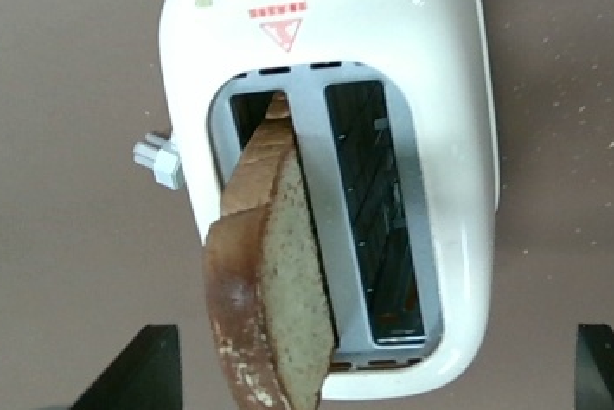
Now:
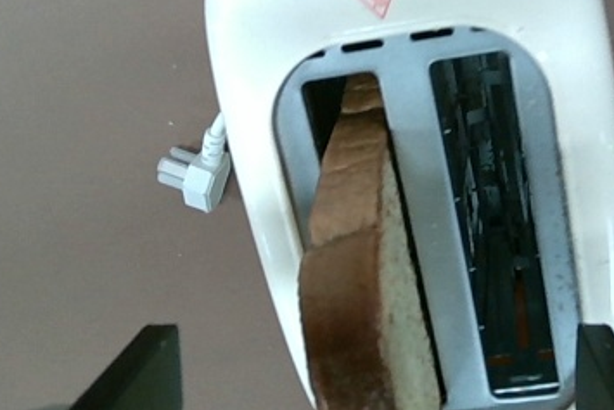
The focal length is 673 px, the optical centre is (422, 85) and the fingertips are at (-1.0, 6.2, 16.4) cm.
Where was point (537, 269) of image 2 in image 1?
[408, 247]
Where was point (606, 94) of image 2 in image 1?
[459, 116]
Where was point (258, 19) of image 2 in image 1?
[197, 47]
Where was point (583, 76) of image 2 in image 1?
[438, 102]
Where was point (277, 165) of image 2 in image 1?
[210, 156]
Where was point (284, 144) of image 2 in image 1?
[216, 141]
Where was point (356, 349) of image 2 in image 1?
[240, 287]
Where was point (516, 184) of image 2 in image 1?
[393, 180]
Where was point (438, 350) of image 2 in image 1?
[333, 305]
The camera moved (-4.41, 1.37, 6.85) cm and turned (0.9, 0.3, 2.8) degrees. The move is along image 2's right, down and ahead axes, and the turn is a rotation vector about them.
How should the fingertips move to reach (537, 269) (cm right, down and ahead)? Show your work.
In image 1: (408, 247)
Lens distortion: small
With the camera's turn undone = (408, 247) rotated by (-0.9, -0.3, -2.8) degrees = (413, 259)
Shift in x = 413 - 537 = -124 px
Pixels from centre = 413 - 422 = -9 px
Depth = (focal length * move right - pixels from centre * move ahead) / shift = (673 * (-4.41) - (-9) * 6.85) / (-124) = (-2967.93 - (-61.65)) / (-124) = -2906.28 / (-124) = 23.4 cm
Right of the camera = (x - centre x) * depth / focal length = (537 - 422) * 23.4 / 673 = 4.0 cm
Down from the camera = (y - centre y) * depth / focal length = (269 - 85) * 23.4 / 673 = 6.4 cm
Offset = (right, down, depth) - fingertips = (4.0, 6.4, 23.4) - (-1.0, 6.2, 16.4) = (5.0, 0.2, 7.0) cm
Between the fingers? no
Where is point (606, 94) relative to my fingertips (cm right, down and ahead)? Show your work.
In image 1: (459, 116)
Lens distortion: small
With the camera's turn undone = (459, 116) rotated by (-0.9, -0.3, -2.8) degrees = (457, 125)
Shift in x = 457 - 606 = -149 px
Pixels from centre = 457 - 422 = 35 px
Depth = (focal length * move right - pixels from centre * move ahead) / shift = (673 * (-4.41) - 35 * 6.85) / (-149) = (-2967.93 - 239.75) / (-149) = -3207.68 / (-149) = 21.5 cm
Right of the camera = (x - centre x) * depth / focal length = (606 - 422) * 21.5 / 673 = 5.9 cm
Down from the camera = (y - centre y) * depth / focal length = (94 - 85) * 21.5 / 673 = 0.3 cm
Offset = (right, down, depth) - fingertips = (5.9, 0.3, 21.5) - (-1.0, 6.2, 16.4) = (6.9, -5.9, 5.1) cm
Between the fingers? no
